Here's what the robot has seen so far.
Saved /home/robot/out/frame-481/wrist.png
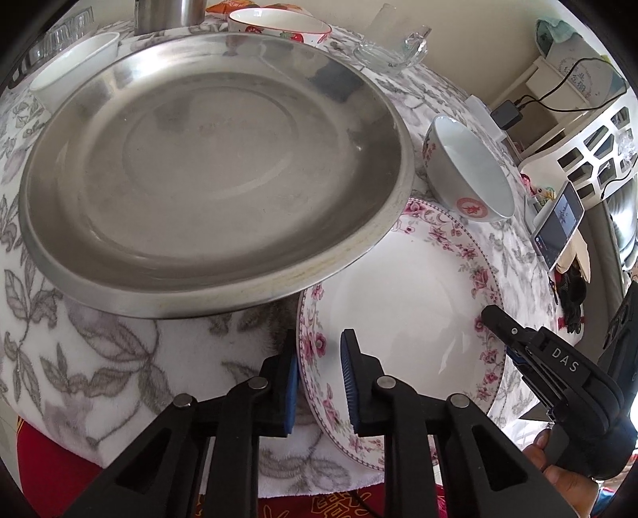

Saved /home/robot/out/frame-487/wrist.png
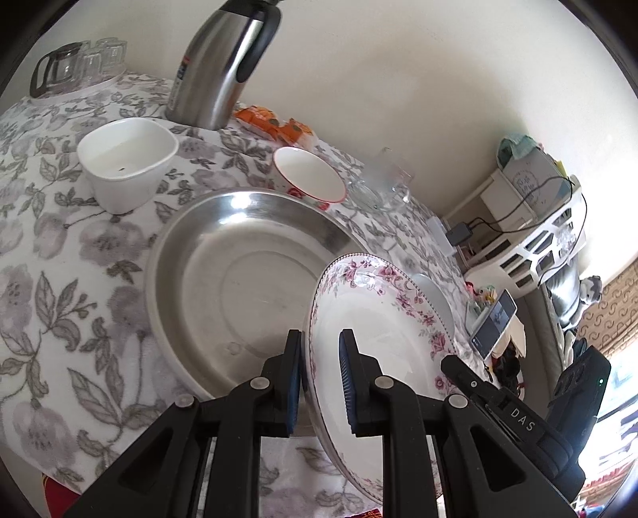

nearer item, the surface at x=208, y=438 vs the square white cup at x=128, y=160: the surface at x=208, y=438
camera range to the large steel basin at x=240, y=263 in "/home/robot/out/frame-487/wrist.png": 9 in
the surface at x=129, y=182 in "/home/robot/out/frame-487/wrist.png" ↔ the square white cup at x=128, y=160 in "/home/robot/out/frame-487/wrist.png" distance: 4 in
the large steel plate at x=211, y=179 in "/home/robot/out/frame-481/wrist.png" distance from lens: 4 in
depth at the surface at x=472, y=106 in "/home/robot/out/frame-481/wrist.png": 14 in
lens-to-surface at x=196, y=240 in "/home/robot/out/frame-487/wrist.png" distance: 8 in
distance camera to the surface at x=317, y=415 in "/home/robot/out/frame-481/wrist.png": 4 in
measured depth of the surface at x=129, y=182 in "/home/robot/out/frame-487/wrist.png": 6 in
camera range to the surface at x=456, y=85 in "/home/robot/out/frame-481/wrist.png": 16 in
